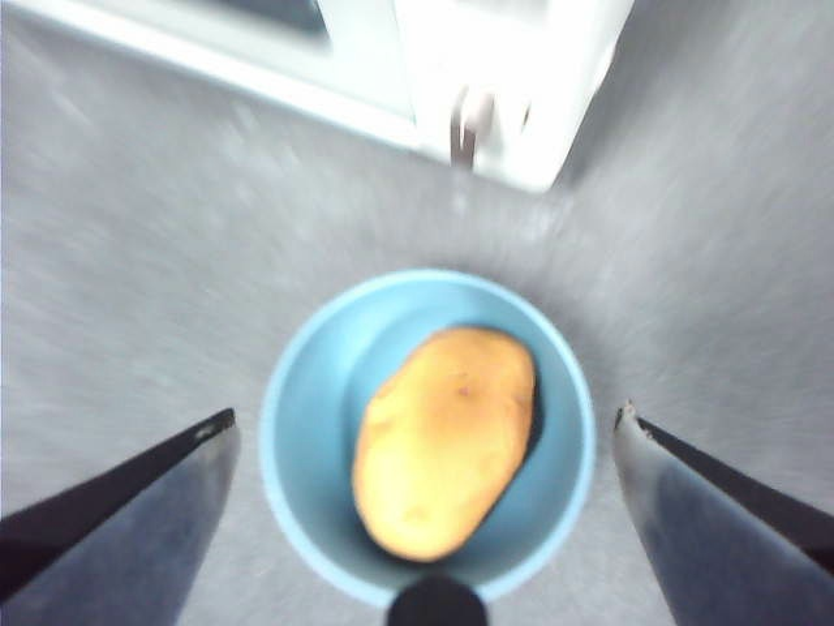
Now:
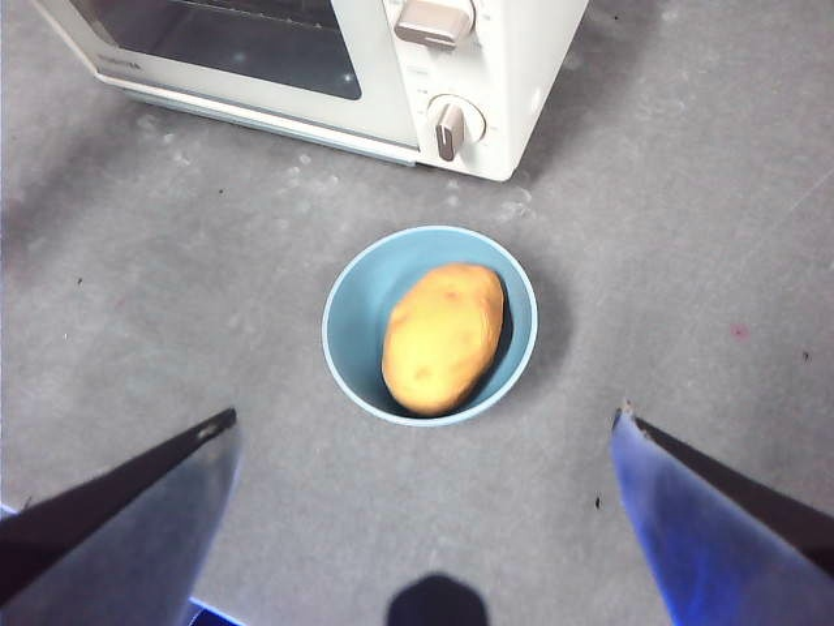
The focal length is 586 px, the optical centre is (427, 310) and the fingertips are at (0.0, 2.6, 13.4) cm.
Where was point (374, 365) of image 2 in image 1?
[340, 473]
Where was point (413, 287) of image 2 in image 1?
[404, 367]
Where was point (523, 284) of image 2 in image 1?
[566, 371]
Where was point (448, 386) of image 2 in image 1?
[454, 531]
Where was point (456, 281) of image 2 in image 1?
[470, 368]
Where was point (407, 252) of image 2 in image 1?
[393, 302]
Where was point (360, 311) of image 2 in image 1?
[321, 384]
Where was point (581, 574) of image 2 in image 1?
out of view
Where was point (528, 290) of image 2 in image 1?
[575, 380]
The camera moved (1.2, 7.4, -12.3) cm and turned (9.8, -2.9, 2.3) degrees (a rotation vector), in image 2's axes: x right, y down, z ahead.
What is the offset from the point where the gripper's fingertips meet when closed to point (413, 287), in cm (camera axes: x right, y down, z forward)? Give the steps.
Same point in image 1: (404, 367)
Lens distortion: small
Without the rotation = (404, 367) rotated by (-9.8, 2.9, -2.3) degrees = (438, 471)
Parallax in y = 471 - 287 = 184 px
Pixels from centre = 471 - 310 = 161 px
Depth = (focal length * move down - pixels from centre * move ahead) / parallax = (586 * 7.4 - 161 * (-12.3)) / 184 = (4336.4 - (-1980.3)) / 184 = 6316.7 / 184 = 34.3 cm
Right of the camera = (x - centre x) * depth / focal length = (413 - 427) * 34.3 / 586 = -0.8 cm
Down from the camera = (y - centre y) * depth / focal length = (287 - 310) * 34.3 / 586 = -1.3 cm
Offset = (right, down, depth) - fingertips = (-0.8, -1.3, 34.3) - (0.0, 2.6, 13.4) = (-0.8, -3.9, 20.9) cm
Between the fingers? no
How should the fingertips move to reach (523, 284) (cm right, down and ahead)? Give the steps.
Same point in image 1: (566, 371)
Lens distortion: small
Without the rotation = (566, 371) rotated by (-9.8, 2.9, -2.3) degrees = (607, 470)
Parallax in y = 470 - 284 = 186 px
Pixels from centre = 470 - 310 = 160 px
Depth = (focal length * move down - pixels from centre * move ahead) / parallax = (586 * 7.4 - 160 * (-12.3)) / 186 = (4336.4 - (-1968)) / 186 = 6304.4 / 186 = 33.9 cm
Right of the camera = (x - centre x) * depth / focal length = (523 - 427) * 33.9 / 586 = 5.6 cm
Down from the camera = (y - centre y) * depth / focal length = (284 - 310) * 33.9 / 586 = -1.5 cm
Offset = (right, down, depth) - fingertips = (5.6, -1.5, 33.9) - (0.0, 2.6, 13.4) = (5.6, -4.1, 20.5) cm
Between the fingers? no
